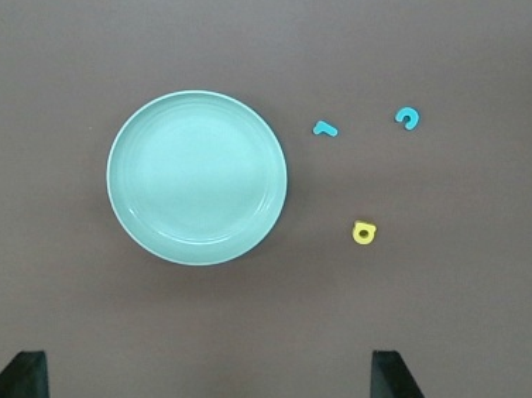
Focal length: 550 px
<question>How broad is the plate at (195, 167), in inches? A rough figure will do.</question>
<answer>approx. 8 in</answer>
